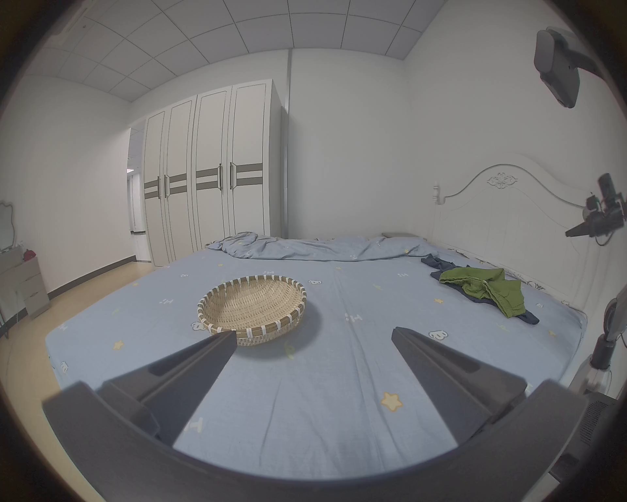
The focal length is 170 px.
The estimated distance from the surface at 397,184 to the surface at 382,321 is 186 centimetres.
From the lens, the surface at 307,220 is about 191 centimetres away.
Of the surface at 405,227 and the surface at 381,252, the one farther from the camera is the surface at 405,227.
The surface at 210,128 and the surface at 382,321 differ in depth, and the closer of them is the surface at 382,321.
